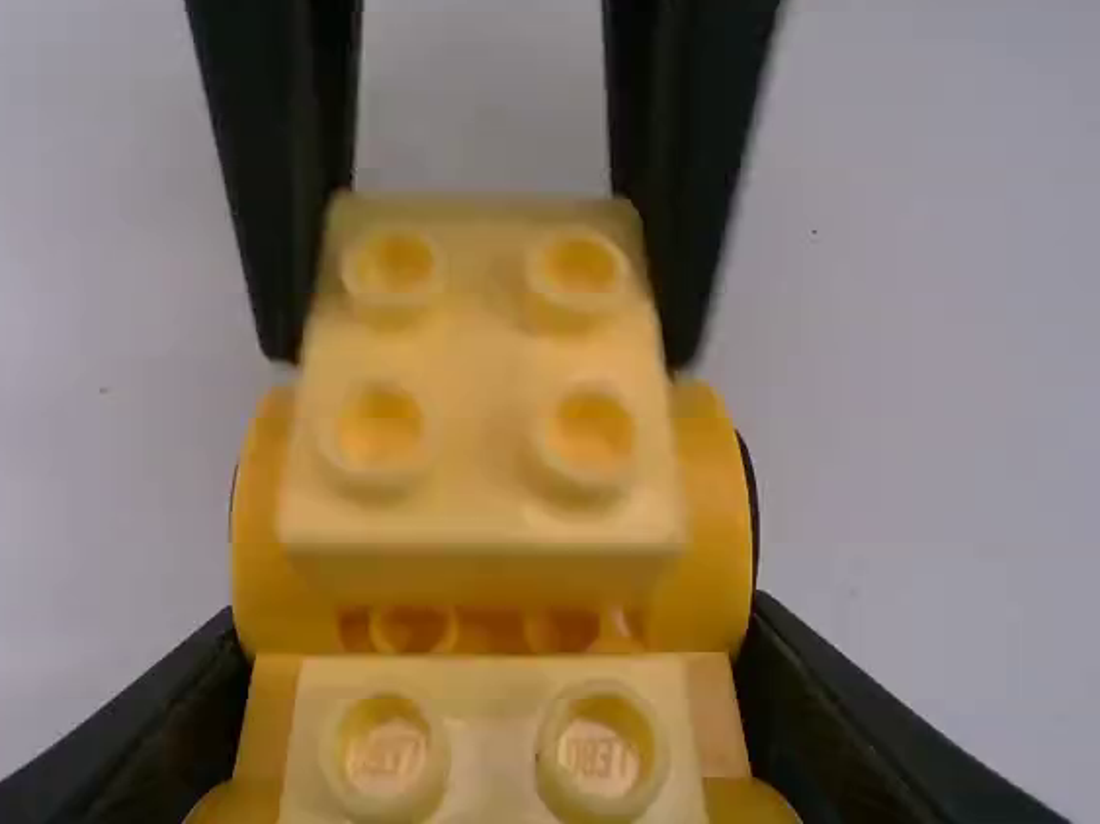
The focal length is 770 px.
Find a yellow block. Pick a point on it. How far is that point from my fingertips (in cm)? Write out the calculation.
Where the fingertips would meet: pixel (495, 639), depth ≈ 9.5 cm
Yellow block: pixel (481, 461), depth ≈ 6.5 cm
Forward = object depth − fingertip depth = 6.5 − 9.5 = -3.0 cm
Right of the fingertips ≈ -0.1 cm
Down from the fingertips ≈ -2.6 cm
Distance = √(forward² + right² + down²) = √((-3.0)² + (-0.1)² + (-2.6)²) = 4.0 cm
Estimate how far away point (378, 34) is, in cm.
19.7
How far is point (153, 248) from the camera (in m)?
0.149
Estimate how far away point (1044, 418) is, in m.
0.123
